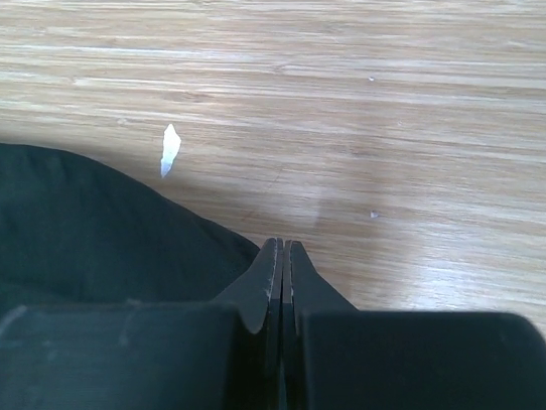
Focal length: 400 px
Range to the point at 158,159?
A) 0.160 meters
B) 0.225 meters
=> B
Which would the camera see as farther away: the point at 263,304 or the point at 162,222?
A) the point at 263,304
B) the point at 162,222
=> B
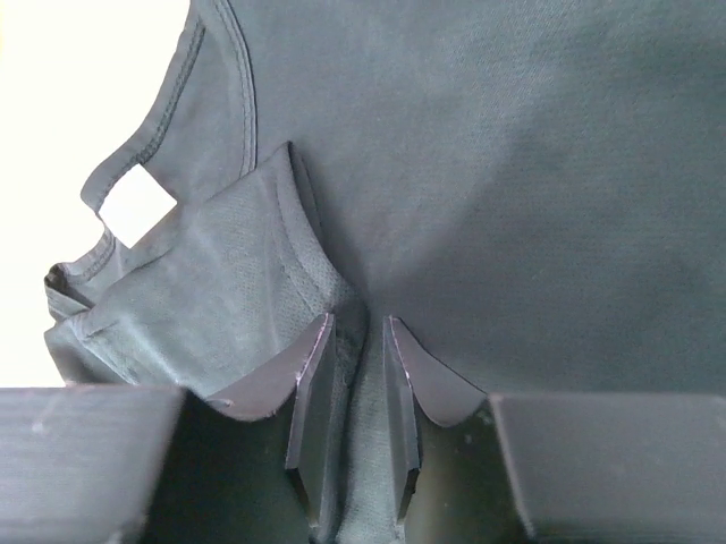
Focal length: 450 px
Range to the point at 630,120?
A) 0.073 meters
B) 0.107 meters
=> B
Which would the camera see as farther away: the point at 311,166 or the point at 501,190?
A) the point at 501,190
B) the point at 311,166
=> B
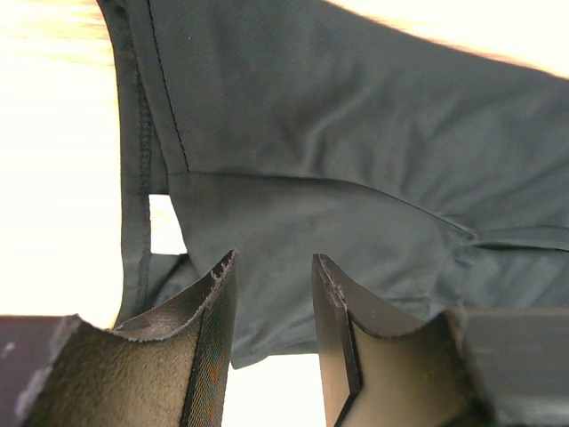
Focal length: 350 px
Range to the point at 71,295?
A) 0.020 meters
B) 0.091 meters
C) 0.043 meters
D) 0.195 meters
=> D
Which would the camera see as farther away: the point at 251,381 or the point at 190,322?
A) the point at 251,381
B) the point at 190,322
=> A
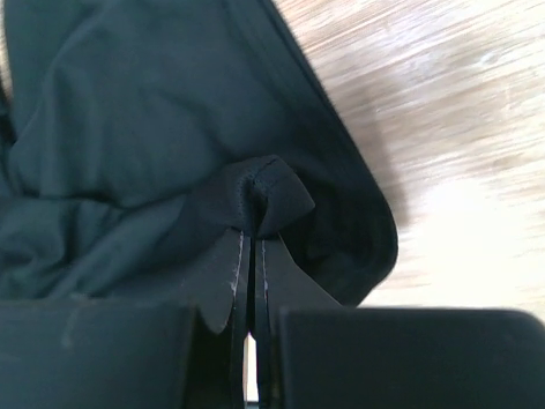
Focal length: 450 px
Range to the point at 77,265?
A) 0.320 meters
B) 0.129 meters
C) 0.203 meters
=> A
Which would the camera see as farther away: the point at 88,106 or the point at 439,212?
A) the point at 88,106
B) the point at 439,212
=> A
